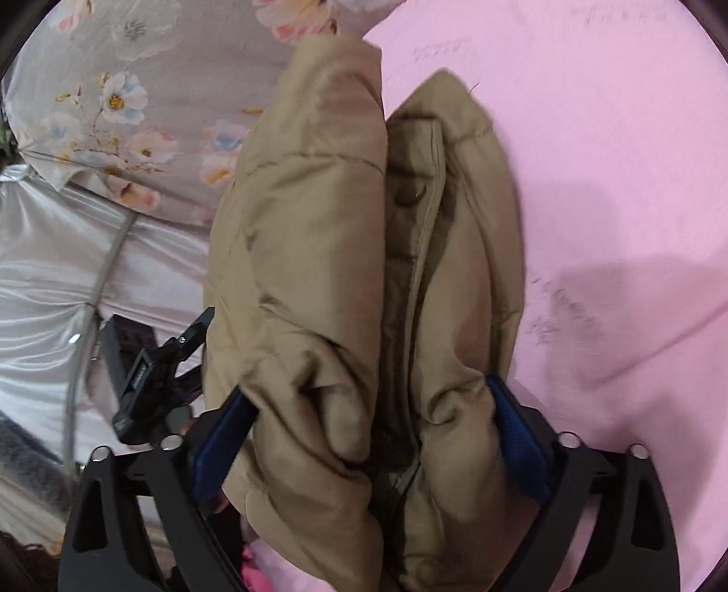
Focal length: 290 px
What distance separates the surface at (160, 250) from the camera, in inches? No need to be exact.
Its depth is about 29 in.
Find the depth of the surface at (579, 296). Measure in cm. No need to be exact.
9 cm, roughly.
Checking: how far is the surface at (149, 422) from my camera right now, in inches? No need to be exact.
It's 8 in away.
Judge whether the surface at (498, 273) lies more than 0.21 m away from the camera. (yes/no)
no
